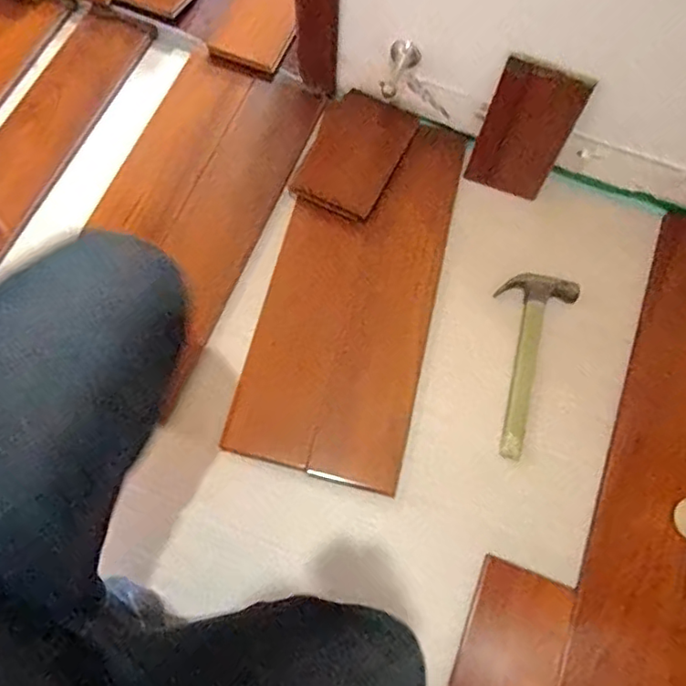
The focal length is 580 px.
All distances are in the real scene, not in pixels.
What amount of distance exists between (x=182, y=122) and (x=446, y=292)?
544 mm

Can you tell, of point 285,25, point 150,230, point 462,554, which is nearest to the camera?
point 462,554

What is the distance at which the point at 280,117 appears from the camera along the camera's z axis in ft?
3.362

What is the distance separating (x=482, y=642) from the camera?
0.746 metres

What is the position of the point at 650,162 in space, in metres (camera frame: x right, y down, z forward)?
(0.481, -0.282, 0.910)

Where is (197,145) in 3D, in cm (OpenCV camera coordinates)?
(-25.0, -33.9, 99.9)

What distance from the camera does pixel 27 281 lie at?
43.0 cm

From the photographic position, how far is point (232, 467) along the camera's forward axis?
0.821 meters

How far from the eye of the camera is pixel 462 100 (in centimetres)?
98.4

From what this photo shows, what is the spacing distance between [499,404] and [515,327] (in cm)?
12.9

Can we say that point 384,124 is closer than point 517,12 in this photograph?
No

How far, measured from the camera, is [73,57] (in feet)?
3.451

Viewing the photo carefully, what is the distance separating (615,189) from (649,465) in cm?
47.6

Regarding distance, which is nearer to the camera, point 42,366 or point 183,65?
point 42,366

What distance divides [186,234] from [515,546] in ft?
2.199

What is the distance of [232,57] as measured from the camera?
41.54 inches

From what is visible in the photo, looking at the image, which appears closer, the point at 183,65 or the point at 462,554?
the point at 462,554

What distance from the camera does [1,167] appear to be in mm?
963

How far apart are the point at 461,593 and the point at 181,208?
2.357 ft

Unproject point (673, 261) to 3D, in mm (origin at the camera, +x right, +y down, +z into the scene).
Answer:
(557, -138, 980)

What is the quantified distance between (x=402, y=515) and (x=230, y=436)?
0.882ft

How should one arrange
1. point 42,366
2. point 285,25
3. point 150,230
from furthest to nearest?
point 285,25
point 150,230
point 42,366

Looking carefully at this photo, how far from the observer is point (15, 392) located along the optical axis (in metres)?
0.423
